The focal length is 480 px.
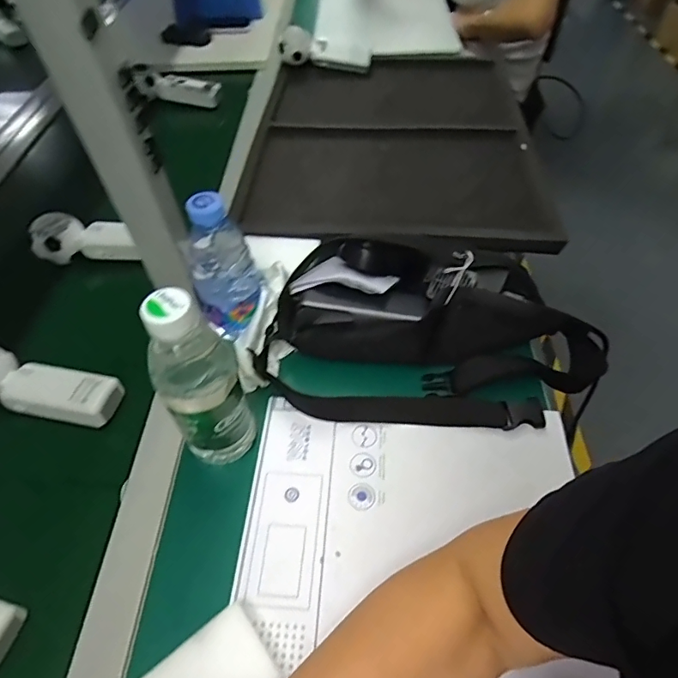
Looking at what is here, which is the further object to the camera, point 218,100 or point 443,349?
point 218,100

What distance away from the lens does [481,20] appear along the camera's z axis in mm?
1054

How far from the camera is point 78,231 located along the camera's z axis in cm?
61.0

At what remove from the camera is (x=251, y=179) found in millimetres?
703

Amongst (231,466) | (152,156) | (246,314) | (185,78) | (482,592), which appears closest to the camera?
(482,592)

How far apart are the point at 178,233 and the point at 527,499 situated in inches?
15.19

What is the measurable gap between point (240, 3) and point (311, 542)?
117.3cm

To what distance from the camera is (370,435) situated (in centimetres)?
45.0

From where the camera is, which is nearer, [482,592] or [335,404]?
[482,592]

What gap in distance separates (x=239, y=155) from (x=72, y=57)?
1.417ft

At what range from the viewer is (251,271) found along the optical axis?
47.7 centimetres

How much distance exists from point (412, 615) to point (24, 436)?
0.451 metres

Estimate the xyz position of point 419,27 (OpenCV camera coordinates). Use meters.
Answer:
(0.185, -0.718, 1.112)

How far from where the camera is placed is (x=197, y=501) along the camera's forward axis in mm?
420

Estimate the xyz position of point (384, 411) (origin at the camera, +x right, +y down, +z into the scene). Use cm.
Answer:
(4.3, 6.9, 45.9)

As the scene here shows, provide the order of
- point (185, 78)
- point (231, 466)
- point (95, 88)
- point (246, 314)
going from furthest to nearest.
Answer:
point (185, 78) → point (246, 314) → point (231, 466) → point (95, 88)

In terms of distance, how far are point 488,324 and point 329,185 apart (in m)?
0.358

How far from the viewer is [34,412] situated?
18.47 inches

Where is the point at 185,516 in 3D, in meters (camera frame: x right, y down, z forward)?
(-0.131, 0.151, 0.411)

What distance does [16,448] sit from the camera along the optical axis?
502 mm

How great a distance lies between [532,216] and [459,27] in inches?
29.48

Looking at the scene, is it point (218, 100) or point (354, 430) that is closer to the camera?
point (354, 430)

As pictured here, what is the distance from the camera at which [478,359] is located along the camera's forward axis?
47.4 centimetres
